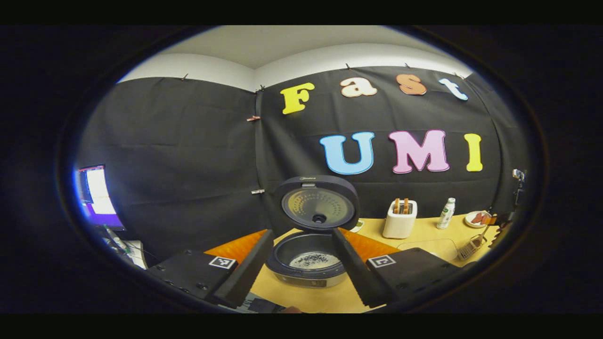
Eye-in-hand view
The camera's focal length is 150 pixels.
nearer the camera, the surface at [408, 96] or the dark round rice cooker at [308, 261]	the dark round rice cooker at [308, 261]
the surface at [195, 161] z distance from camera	77.9 centimetres
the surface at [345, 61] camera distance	82.7 centimetres
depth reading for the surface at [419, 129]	63.1 centimetres
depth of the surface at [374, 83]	72.4 centimetres
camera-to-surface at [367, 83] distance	74.5 centimetres
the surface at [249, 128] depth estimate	112.3 centimetres
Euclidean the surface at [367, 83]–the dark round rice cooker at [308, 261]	110.8 centimetres
